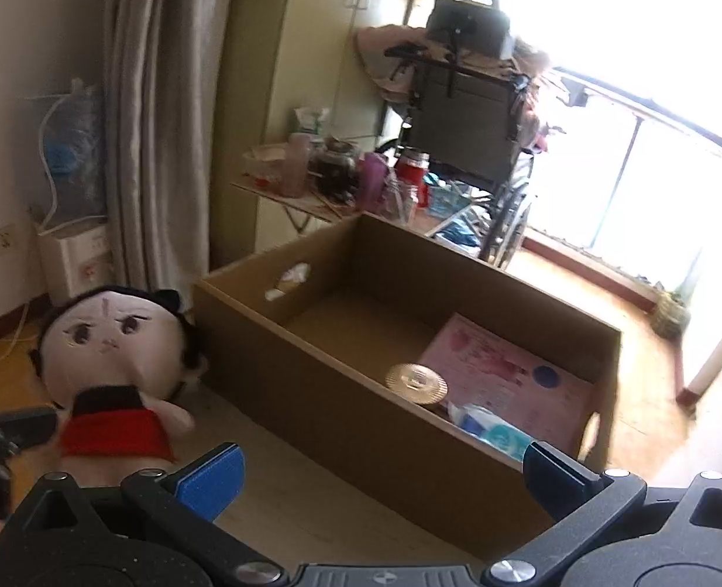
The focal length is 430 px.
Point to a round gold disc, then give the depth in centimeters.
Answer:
(417,381), 40.1 centimeters

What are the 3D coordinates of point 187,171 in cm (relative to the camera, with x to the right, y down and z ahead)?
(-46.6, -33.5, 108.7)

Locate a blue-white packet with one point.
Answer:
(492, 431)

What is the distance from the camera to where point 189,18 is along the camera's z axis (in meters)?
0.83

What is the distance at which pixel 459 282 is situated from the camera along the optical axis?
51.7 cm

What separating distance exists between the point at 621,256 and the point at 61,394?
2162 mm

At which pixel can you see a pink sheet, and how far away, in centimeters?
[506, 371], 45.8 centimeters

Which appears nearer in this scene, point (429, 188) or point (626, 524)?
point (626, 524)

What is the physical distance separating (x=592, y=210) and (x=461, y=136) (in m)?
0.92

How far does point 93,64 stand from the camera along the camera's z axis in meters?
0.91

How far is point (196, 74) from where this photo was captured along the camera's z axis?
93.8 centimetres

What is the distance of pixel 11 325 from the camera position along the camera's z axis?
42.20 inches

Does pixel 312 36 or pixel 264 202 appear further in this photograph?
pixel 264 202

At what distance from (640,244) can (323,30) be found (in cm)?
164.3

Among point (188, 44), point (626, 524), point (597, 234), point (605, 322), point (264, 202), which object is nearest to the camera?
point (626, 524)

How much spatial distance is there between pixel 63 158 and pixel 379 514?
3.629 ft

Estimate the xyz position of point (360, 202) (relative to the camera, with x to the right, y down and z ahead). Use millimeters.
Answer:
(-2, -219, 1049)

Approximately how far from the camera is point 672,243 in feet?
5.47

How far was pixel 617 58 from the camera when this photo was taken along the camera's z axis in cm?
147.7

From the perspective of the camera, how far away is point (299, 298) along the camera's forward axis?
1.712 ft
